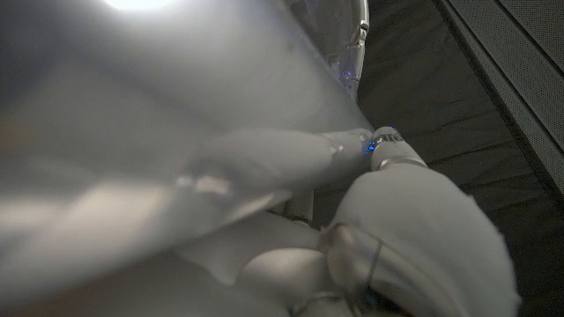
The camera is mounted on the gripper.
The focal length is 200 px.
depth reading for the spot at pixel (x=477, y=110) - 63.4 cm
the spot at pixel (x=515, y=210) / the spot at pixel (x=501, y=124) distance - 24.7 cm
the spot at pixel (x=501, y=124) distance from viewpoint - 61.2 cm
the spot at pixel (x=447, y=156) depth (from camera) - 60.3 cm
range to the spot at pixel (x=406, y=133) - 63.9 cm
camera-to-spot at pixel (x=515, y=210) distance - 54.2 cm
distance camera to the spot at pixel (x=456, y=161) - 59.6 cm
